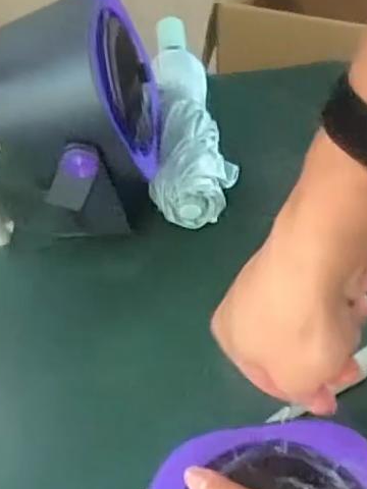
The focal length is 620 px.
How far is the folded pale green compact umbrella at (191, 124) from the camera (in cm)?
61.9
